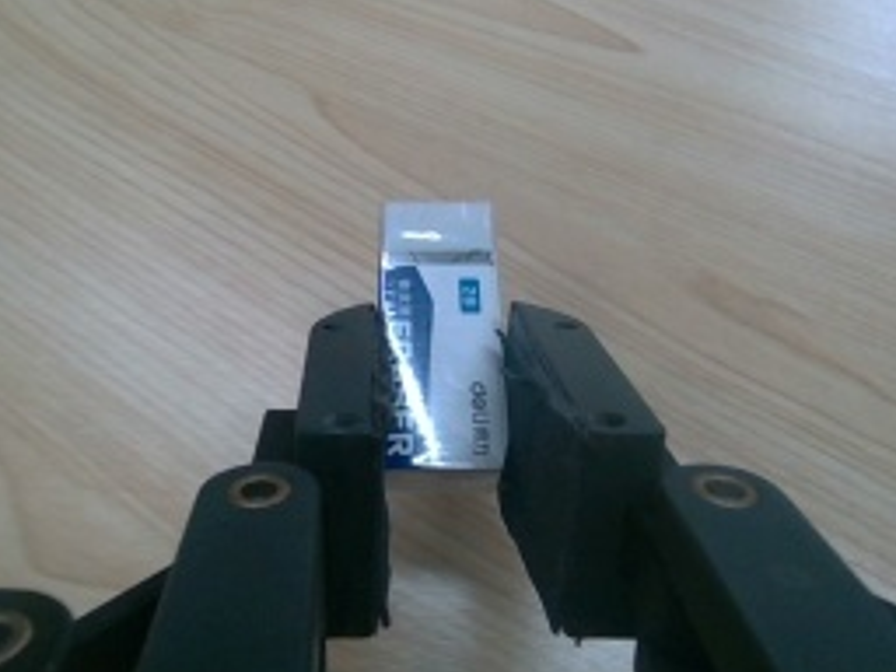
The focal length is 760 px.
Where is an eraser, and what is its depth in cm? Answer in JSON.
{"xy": [435, 348], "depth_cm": 9.6}
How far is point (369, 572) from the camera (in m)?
0.07
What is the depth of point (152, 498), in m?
0.13
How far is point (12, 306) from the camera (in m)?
0.15
